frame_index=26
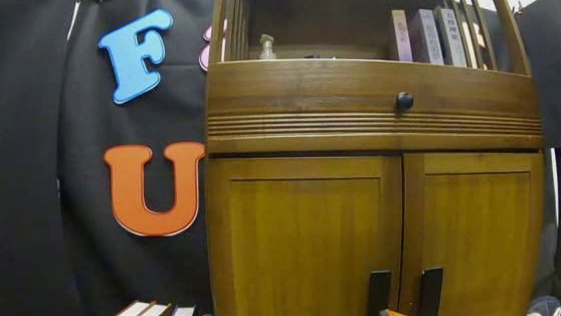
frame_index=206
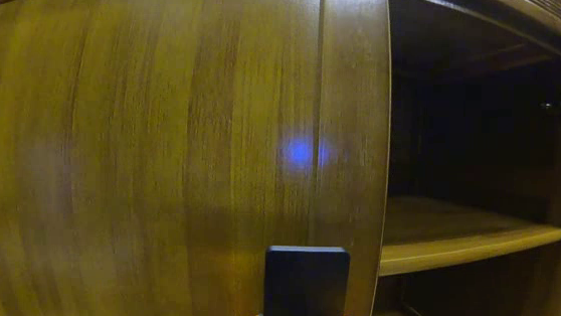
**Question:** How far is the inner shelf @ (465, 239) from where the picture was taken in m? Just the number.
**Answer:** 0.230

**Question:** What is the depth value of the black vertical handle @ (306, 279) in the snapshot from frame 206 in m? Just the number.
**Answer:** 0.104

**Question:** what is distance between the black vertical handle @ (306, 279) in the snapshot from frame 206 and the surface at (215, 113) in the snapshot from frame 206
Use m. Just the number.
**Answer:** 0.082

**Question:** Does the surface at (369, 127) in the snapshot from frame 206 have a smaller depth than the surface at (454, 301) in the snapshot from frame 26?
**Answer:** Yes

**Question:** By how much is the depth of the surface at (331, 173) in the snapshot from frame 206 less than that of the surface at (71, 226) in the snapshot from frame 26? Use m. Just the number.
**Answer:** 0.702

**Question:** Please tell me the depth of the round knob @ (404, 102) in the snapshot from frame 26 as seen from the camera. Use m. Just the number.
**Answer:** 0.393

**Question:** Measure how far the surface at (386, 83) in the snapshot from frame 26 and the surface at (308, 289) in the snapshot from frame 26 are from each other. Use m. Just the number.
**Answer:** 0.340

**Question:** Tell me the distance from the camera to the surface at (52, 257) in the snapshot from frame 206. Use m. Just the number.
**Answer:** 0.123

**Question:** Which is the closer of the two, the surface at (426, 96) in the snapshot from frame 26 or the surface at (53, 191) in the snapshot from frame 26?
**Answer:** surface at (426, 96) in the snapshot from frame 26

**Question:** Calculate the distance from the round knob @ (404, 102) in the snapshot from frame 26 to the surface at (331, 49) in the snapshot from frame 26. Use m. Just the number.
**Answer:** 0.496

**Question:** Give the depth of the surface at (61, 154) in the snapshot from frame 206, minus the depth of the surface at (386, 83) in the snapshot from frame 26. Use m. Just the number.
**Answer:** -0.292

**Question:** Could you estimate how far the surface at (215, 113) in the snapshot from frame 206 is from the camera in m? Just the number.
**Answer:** 0.131

